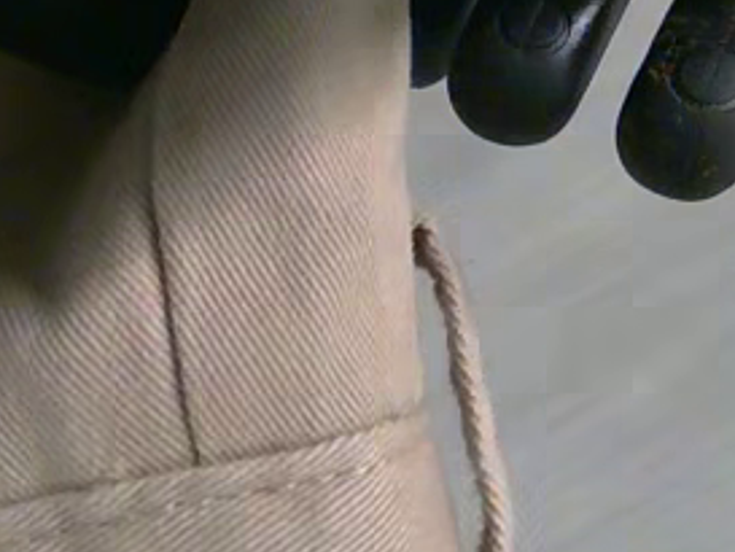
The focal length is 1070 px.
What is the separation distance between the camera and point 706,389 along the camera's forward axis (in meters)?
0.505

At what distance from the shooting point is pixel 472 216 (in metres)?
0.515

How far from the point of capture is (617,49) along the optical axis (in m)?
0.511

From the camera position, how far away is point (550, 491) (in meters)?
0.509

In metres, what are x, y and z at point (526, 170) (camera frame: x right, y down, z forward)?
(0.077, -0.052, 0.514)

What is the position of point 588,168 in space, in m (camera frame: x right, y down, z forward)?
(0.107, -0.053, 0.512)

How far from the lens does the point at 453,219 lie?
1.692 ft

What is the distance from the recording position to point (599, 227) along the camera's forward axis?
1.677ft

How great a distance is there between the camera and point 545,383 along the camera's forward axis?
0.510 m

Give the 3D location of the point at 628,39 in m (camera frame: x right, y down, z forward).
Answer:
(0.128, -0.116, 0.512)

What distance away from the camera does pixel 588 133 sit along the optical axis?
0.512m

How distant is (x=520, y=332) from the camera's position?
1.679 ft
